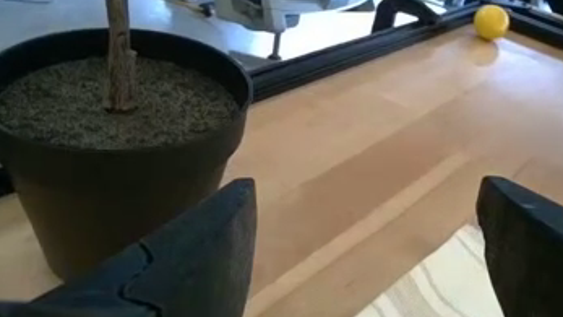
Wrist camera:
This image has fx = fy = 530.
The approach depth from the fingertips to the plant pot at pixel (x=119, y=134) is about 10.4 cm.
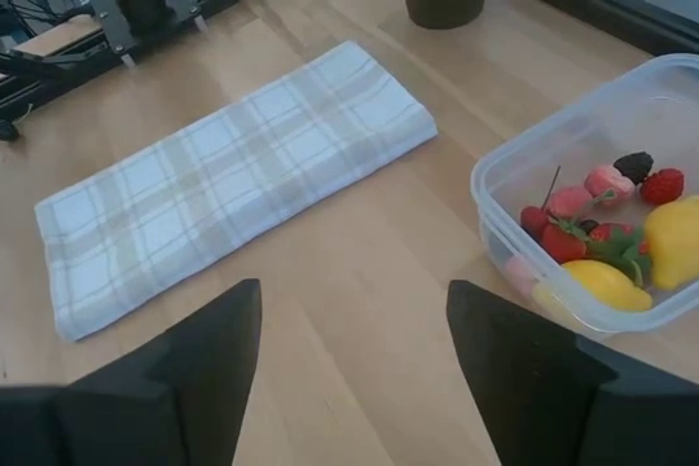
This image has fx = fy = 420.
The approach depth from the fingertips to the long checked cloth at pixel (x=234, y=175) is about 27.8 cm.
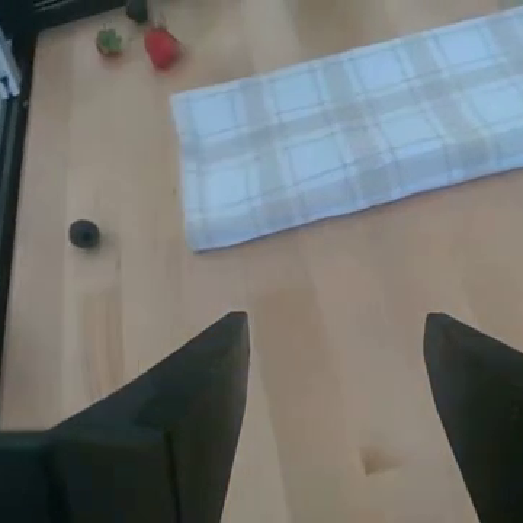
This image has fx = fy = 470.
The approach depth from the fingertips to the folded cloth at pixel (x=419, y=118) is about 28.6 cm.
